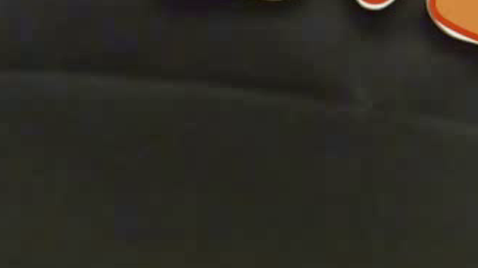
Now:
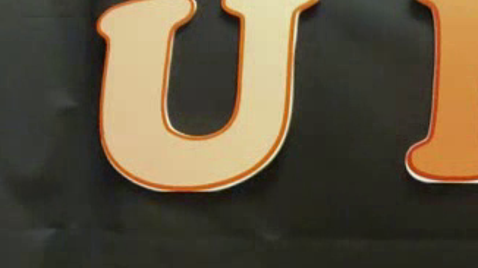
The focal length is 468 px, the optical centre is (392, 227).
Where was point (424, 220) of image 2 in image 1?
[179, 56]
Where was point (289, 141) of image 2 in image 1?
out of view
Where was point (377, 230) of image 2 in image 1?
[96, 63]
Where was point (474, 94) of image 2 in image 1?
out of view
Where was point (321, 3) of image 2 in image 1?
out of view
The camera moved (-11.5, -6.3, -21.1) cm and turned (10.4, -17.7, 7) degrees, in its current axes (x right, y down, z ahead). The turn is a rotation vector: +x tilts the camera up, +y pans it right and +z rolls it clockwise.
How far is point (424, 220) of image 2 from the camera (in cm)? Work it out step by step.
Same point in image 1: (179, 56)
Lens distortion: too large to triangulate
Estimated depth: about 56.3 cm
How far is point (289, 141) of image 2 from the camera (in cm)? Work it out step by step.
Same point in image 1: out of view, so can't triangulate
Estimated depth: about 55.1 cm
